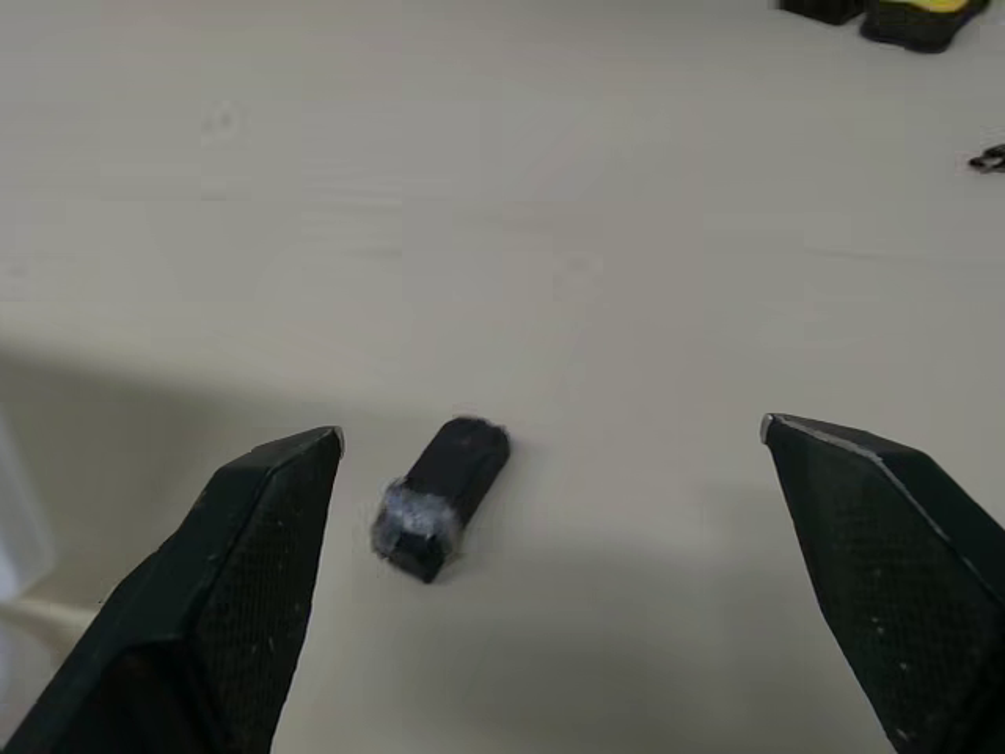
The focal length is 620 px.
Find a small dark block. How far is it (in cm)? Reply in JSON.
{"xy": [442, 495], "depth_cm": 14.4}
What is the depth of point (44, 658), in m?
0.127
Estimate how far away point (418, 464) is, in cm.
15.2
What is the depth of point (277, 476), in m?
0.076
